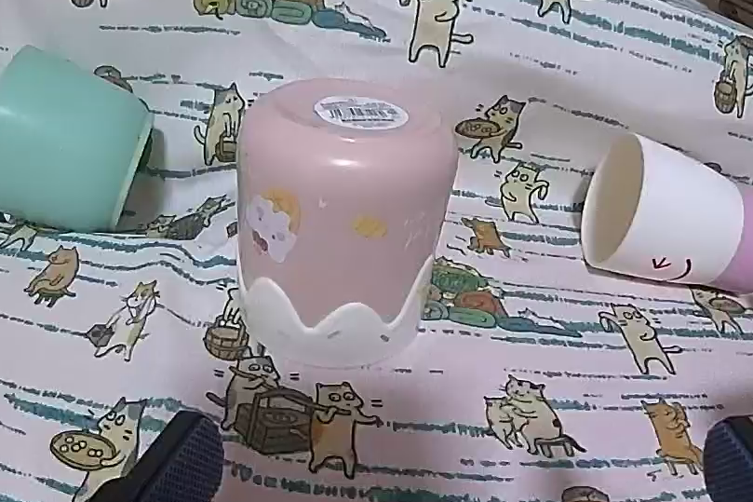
the green cup @ column 60, row 140 vs the pink cup @ column 345, row 165 nearer ... the pink cup
true distance the pink cup @ column 345, row 165 to the green cup @ column 60, row 140 ... 17.0 cm
length estimate for the pink cup @ column 345, row 165 ... 11.3 cm
